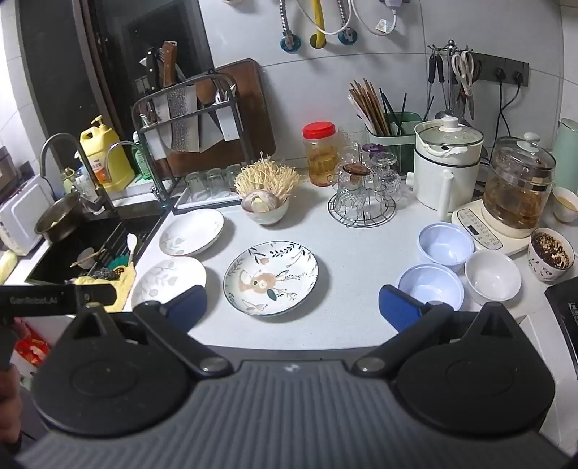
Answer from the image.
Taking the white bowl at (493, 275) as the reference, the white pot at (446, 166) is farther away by 0.102 metres.
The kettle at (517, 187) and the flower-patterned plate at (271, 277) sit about 0.515 metres from each other.
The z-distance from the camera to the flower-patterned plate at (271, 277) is 0.512 metres.
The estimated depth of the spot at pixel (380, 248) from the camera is 0.531 metres.
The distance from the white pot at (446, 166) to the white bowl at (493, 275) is 0.250 metres.
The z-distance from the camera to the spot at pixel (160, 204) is 0.864 metres.
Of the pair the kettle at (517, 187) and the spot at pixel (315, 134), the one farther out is the spot at pixel (315, 134).
